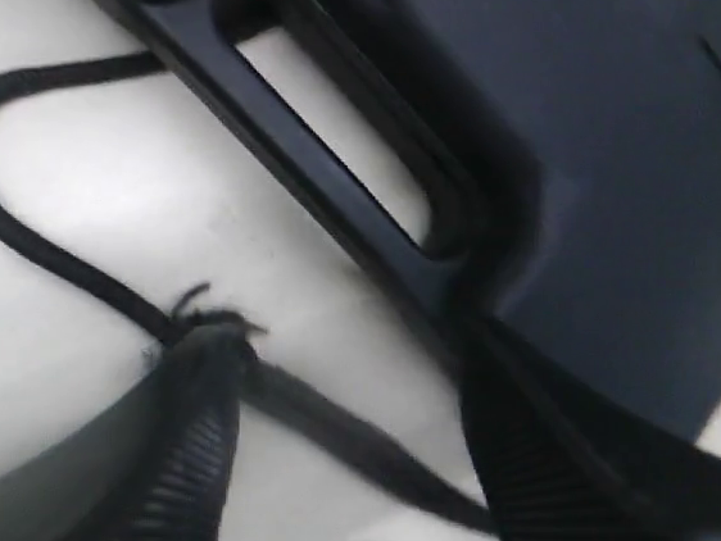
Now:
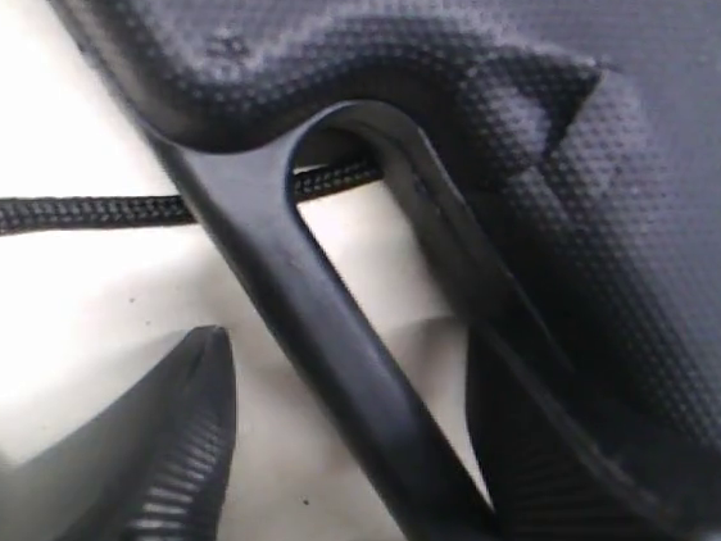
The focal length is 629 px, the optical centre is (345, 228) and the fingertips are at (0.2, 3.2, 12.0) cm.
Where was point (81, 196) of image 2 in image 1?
[74, 61]
